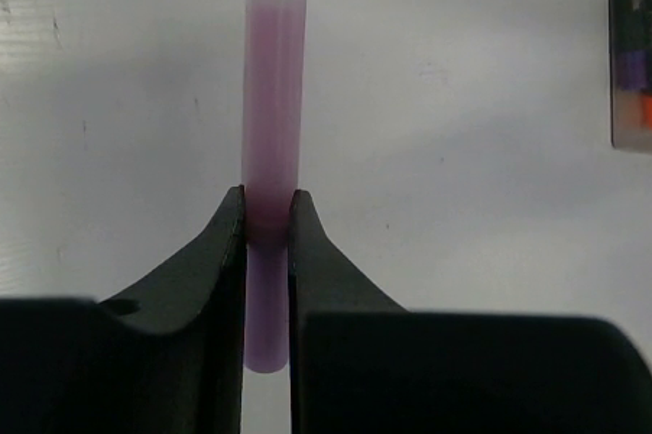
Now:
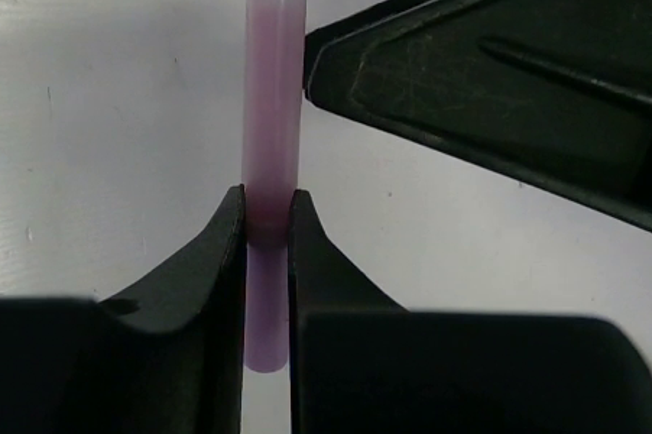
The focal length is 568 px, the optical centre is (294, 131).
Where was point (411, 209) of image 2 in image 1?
[407, 241]
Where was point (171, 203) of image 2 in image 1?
[187, 228]
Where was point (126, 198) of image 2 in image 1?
[147, 223]
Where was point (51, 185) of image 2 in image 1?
[81, 209]
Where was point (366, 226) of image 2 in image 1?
[365, 256]
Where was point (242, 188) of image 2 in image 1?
on the gripper
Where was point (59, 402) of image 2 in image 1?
on the gripper
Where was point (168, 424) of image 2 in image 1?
on the gripper
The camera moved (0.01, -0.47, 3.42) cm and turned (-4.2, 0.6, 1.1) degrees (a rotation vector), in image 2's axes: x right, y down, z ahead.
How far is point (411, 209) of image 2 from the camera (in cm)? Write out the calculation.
Same point in image 1: (407, 241)
Lens distortion: small
Corrected for the turn = (407, 241) rotated by (4.2, -0.6, -1.1) degrees = (401, 196)
Disparity in y = 196 - 209 = -13 px
Pixels from centre = 196 - 131 = 65 px
Depth = (focal length · move down - pixels from centre · move ahead) / disparity = (568 · (-0.47) - 65 · 3.42) / (-13) = (-266.96 - 222.3) / (-13) = -489.26 / (-13) = 37.6 cm
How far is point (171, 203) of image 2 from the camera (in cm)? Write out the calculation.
Same point in image 1: (187, 228)
Lens distortion: small
Corrected for the turn = (187, 228) rotated by (4.2, -0.6, -1.1) degrees = (183, 188)
Disparity in y = 188 - 203 = -15 px
Pixels from centre = 188 - 131 = 57 px
Depth = (focal length · move down - pixels from centre · move ahead) / disparity = (568 · (-0.47) - 57 · 3.42) / (-15) = (-266.96 - 194.94) / (-15) = -461.9 / (-15) = 30.8 cm
